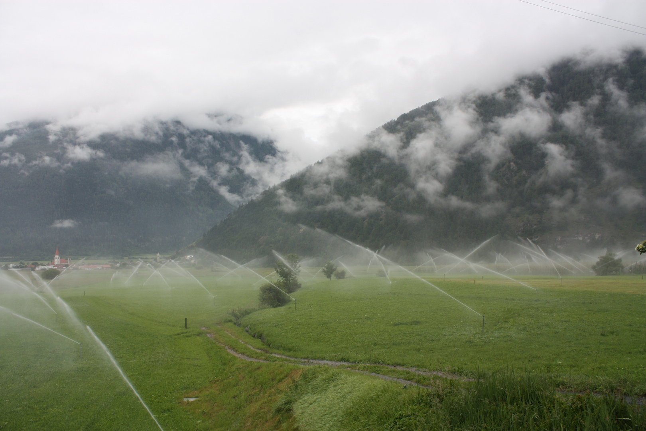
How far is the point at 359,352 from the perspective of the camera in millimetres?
29031

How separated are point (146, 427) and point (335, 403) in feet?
39.1

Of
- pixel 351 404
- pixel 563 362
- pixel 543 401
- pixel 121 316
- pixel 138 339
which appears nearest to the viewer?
pixel 543 401

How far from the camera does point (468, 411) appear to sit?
1323cm

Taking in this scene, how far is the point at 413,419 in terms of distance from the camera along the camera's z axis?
1467 centimetres

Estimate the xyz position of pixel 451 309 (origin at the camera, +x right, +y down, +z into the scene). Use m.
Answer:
(16.18, 11.76, 43.31)

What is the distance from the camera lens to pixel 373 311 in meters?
45.6

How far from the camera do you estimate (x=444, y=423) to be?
13.3m

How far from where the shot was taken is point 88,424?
20609 millimetres

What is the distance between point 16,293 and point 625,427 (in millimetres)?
82015

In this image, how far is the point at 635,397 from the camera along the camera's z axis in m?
12.7

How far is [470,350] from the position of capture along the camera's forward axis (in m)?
26.4

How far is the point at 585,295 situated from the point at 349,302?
33.2 m

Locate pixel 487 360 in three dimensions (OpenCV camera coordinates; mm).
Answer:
(11276, 9885, 23547)

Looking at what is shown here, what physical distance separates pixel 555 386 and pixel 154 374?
95.0 ft

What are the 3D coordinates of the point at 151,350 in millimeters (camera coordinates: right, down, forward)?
(-17574, 13859, 35250)

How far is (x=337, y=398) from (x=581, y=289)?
2144 inches

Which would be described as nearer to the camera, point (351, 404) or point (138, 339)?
point (351, 404)

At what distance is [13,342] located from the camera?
32562mm

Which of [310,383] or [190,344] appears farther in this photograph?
[190,344]

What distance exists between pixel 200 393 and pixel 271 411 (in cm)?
873

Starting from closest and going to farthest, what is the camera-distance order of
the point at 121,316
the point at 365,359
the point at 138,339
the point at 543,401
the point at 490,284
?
1. the point at 543,401
2. the point at 365,359
3. the point at 138,339
4. the point at 121,316
5. the point at 490,284

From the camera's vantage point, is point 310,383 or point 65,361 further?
point 65,361
